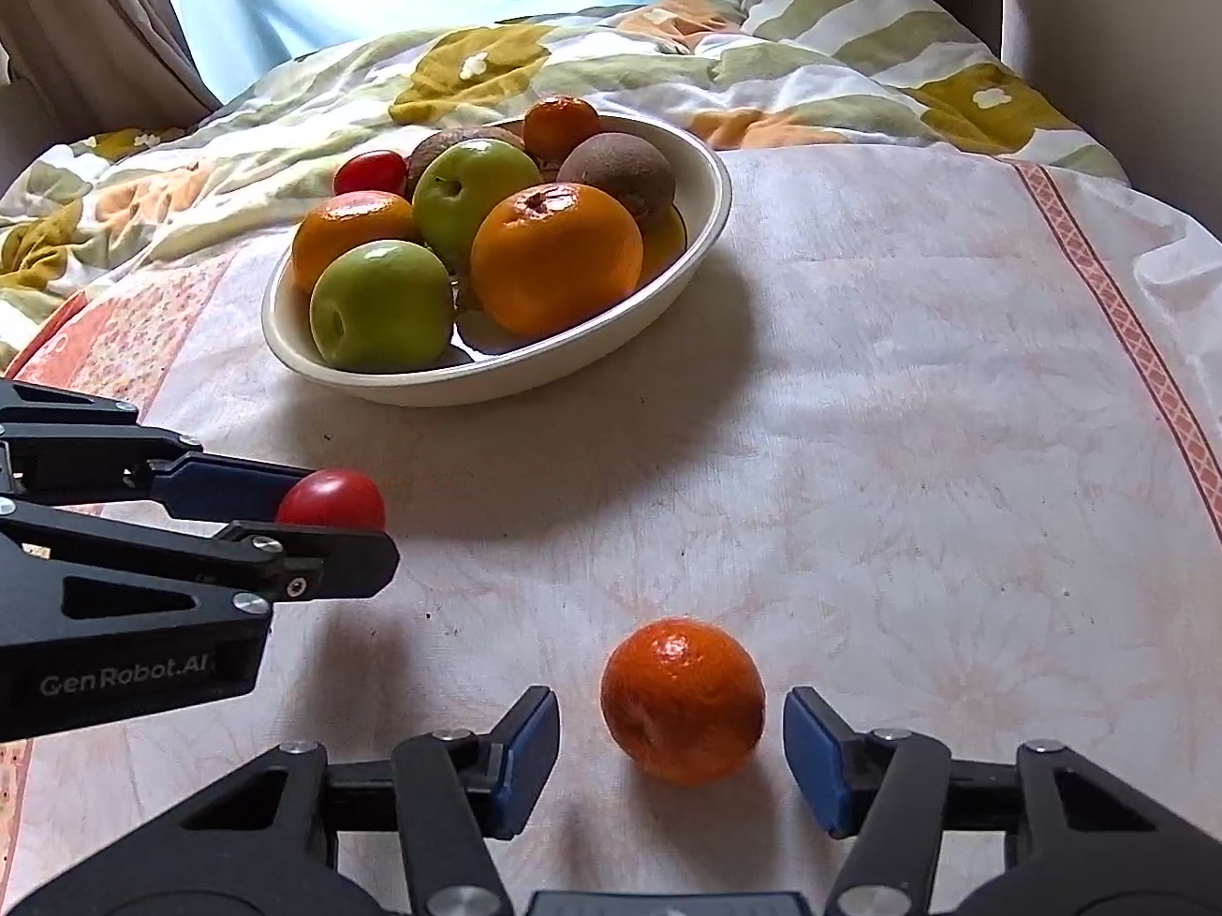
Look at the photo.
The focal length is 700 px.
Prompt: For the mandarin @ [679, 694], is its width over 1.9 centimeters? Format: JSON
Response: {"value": true}

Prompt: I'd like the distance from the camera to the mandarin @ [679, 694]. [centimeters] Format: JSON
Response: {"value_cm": 13.2}

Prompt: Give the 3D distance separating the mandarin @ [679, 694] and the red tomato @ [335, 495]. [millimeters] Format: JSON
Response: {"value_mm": 111}

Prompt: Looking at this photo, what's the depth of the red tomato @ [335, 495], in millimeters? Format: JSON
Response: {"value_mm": 176}

